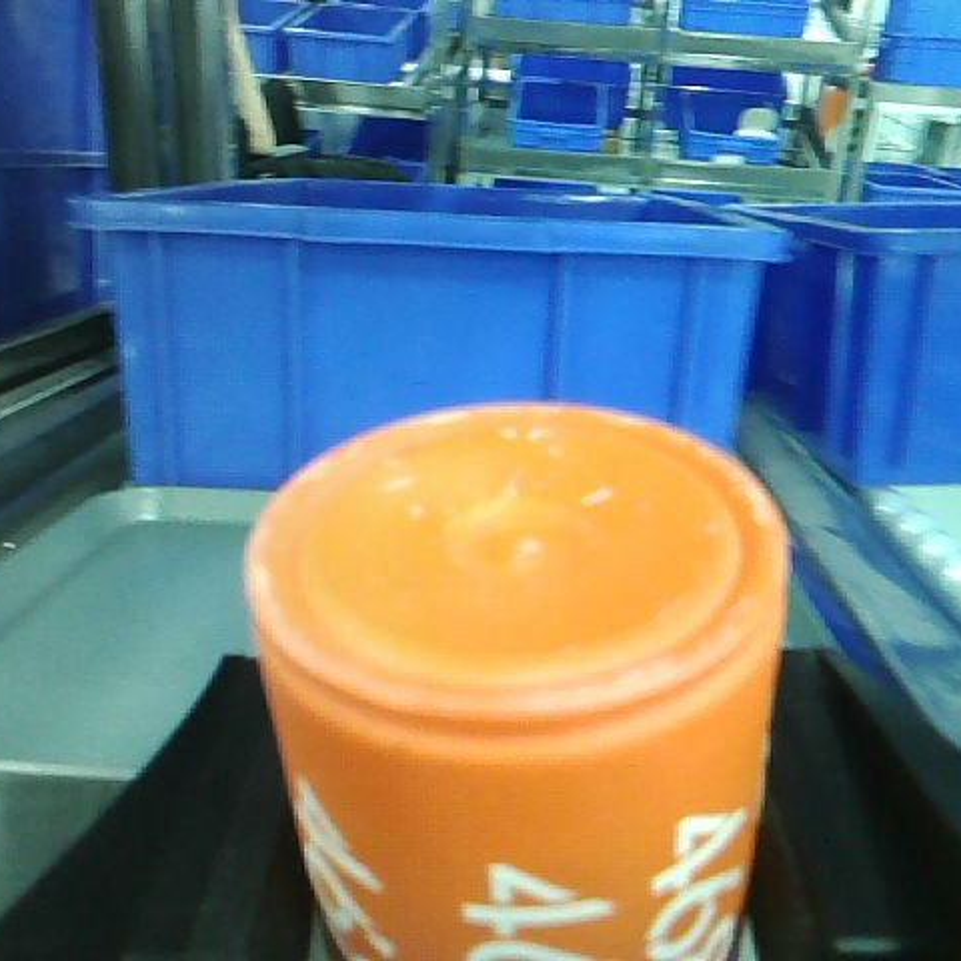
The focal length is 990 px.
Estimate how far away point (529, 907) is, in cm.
6.8
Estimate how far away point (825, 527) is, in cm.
52.3
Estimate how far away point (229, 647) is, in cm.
40.9
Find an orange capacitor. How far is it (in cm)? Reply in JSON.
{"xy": [519, 599], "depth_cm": 7.7}
